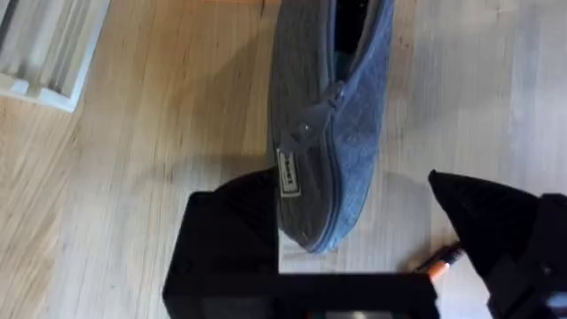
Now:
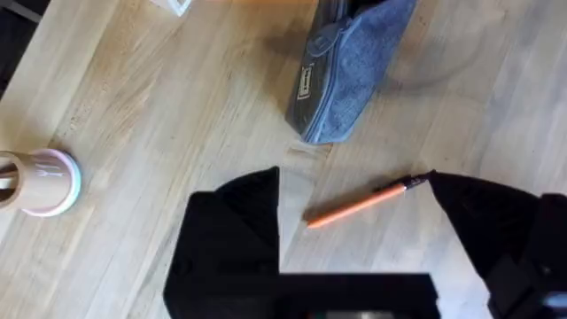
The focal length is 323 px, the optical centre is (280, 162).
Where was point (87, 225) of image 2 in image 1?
out of view
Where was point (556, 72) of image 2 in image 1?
out of view
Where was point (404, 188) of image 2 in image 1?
[447, 265]
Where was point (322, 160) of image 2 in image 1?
[331, 258]
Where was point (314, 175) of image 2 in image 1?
hidden
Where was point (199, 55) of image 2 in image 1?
[118, 157]
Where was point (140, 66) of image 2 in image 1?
[32, 195]
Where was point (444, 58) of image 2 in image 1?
[443, 81]
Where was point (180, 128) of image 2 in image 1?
[120, 271]
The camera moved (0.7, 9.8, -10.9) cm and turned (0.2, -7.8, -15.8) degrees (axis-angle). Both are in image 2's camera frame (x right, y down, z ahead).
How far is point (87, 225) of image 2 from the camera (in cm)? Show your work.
Same point in image 1: out of view, so can't triangulate
Depth ≈ 38.9 cm
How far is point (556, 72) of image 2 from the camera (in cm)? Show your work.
Same point in image 1: out of view, so can't triangulate
Depth ≈ 36.3 cm
